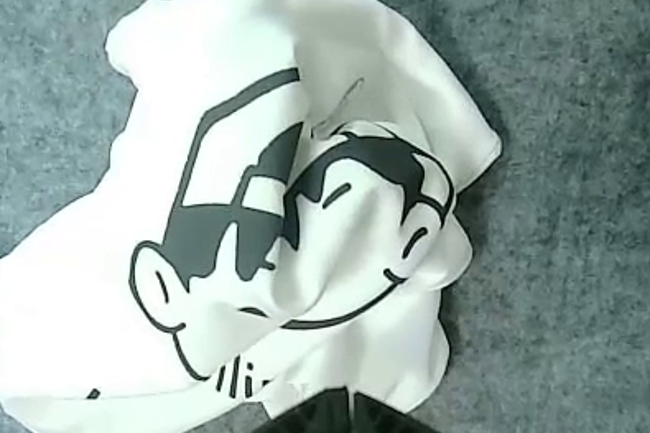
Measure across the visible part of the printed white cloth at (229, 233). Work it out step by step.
Actual size ≈ 12.9 cm
Endpoints: (110, 152), (439, 376)
Size in the image = √((439 - 110)² + (376 - 152)²) = 398 px
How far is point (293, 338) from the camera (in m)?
0.241
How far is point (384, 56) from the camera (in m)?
0.243
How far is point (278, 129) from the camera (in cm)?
19.0
